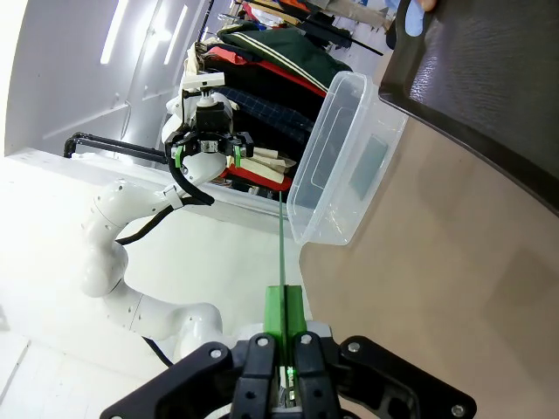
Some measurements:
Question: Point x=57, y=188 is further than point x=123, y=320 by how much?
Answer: 0.9 meters

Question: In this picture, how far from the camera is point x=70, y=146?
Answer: 1.8 meters

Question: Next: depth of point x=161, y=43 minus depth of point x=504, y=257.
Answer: 3.7 meters

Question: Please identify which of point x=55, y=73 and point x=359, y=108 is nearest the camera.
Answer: point x=359, y=108

